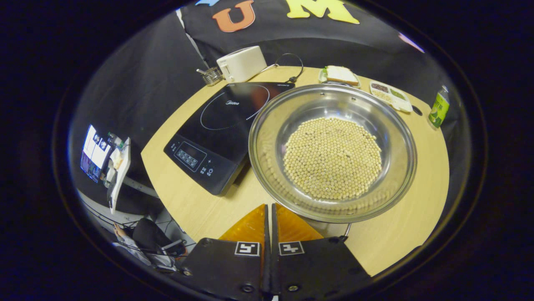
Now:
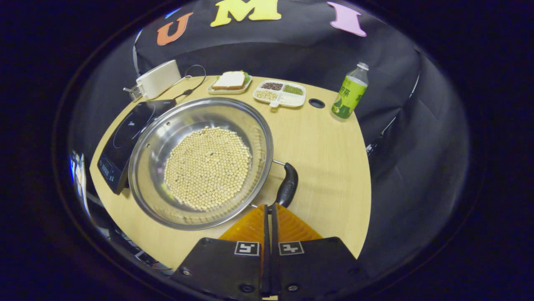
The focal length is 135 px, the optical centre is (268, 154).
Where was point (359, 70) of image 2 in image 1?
moved
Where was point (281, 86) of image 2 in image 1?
[387, 89]
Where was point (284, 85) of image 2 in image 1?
[389, 88]
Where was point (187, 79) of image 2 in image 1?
[276, 68]
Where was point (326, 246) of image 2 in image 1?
on the gripper
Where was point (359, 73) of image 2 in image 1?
moved
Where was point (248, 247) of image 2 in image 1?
on the gripper
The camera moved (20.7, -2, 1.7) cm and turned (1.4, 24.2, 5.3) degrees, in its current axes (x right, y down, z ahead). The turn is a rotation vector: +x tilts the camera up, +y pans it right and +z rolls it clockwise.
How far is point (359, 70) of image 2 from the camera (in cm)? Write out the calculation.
Match in image 1: it moved, so can't triangulate
Depth ≈ 20.4 cm
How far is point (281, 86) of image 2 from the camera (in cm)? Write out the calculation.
Match in image 1: (387, 89)
Lens distortion: too large to triangulate
Depth ≈ 42.0 cm
